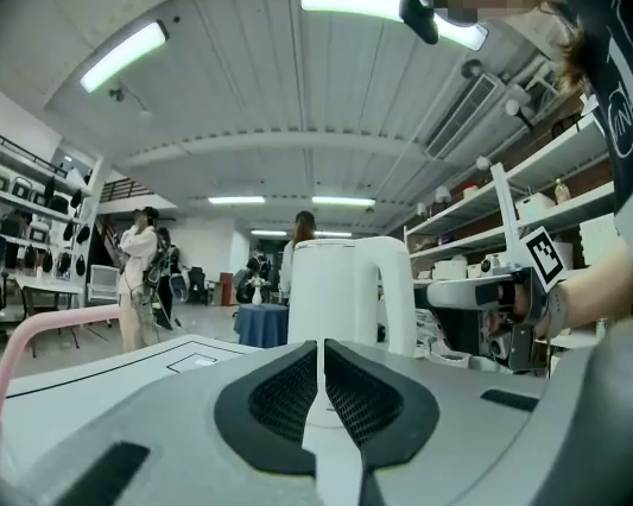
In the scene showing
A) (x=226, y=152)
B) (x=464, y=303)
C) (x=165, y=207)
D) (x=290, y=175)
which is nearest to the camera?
(x=464, y=303)

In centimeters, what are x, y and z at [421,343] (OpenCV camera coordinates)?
(134.1, 117.0, 198.0)

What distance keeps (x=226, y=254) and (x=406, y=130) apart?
15.227 feet

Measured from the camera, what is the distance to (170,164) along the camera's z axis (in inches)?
101.42

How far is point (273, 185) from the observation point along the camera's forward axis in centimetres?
360.4

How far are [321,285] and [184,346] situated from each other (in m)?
0.432

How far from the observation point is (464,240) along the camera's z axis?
165.1 cm

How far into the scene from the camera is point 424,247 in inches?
107.26

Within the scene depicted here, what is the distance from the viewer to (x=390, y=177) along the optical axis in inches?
120.61

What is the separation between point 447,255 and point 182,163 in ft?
15.739

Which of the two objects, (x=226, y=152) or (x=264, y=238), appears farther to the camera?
(x=264, y=238)

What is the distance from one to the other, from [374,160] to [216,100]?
239.7 centimetres

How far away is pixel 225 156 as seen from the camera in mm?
2571

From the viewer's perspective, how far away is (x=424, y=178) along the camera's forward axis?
2940 millimetres

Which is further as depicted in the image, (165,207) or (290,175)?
(165,207)

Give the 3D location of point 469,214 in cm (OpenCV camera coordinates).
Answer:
(199.8, -49.9, 190.2)

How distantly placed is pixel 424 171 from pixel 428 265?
5.938ft

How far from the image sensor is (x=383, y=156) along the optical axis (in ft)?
8.234

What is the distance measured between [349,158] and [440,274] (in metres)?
2.169

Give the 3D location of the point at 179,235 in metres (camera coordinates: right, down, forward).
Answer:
(-3.923, -0.489, 4.408)

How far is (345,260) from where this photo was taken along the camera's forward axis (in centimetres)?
21.8

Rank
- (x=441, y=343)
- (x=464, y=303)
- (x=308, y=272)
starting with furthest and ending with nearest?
(x=441, y=343) → (x=308, y=272) → (x=464, y=303)

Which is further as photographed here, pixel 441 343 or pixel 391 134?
pixel 391 134
